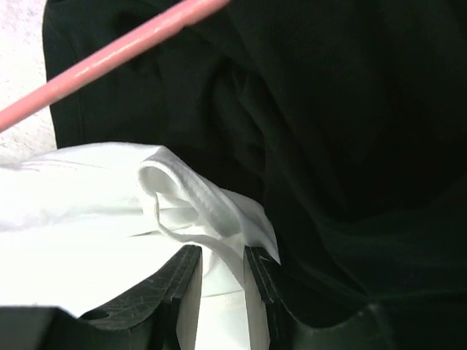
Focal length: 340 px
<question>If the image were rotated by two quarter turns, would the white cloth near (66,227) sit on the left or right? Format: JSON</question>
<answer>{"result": "right"}</answer>
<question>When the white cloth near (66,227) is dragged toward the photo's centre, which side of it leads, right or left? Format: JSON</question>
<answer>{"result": "right"}</answer>
